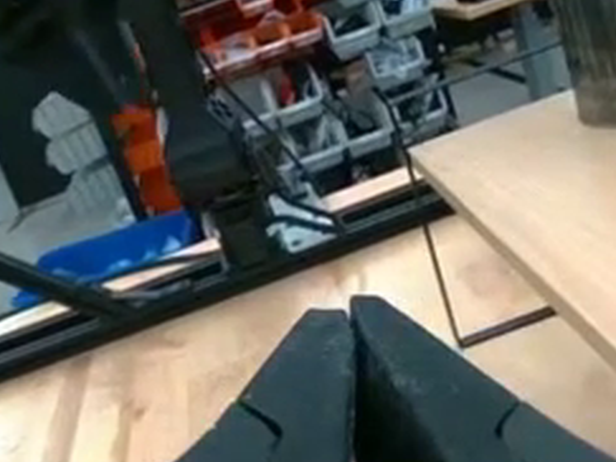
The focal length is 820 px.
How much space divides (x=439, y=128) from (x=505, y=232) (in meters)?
2.180

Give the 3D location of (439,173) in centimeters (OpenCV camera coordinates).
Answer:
(7.6, -3.4, 47.5)

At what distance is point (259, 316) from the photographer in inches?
28.98

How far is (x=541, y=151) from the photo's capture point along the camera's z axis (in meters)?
0.452

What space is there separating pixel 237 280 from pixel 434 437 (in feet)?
2.388

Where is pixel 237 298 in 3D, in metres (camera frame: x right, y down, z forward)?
(-0.069, 0.064, 0.790)

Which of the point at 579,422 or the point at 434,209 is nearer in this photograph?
the point at 579,422

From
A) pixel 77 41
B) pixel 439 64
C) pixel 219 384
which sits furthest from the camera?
pixel 439 64

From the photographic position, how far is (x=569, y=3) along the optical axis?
1.410ft

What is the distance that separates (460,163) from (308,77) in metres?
2.041

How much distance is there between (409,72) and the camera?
240.4 centimetres

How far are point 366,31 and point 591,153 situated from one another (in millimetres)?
2001

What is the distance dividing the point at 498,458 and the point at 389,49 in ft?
7.922

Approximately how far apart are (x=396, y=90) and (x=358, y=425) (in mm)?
2435

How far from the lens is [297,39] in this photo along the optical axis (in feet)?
7.888

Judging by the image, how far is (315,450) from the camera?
0.065 meters

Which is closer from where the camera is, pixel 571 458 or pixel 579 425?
pixel 571 458

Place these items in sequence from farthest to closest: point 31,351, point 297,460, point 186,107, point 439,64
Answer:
point 439,64, point 31,351, point 186,107, point 297,460

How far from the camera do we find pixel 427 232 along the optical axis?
777mm

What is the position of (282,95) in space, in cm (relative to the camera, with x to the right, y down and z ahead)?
(-8.0, -42.0, 249.5)

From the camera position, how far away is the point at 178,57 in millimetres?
700

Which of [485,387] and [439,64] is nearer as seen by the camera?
[485,387]

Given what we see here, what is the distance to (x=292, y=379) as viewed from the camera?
0.079m
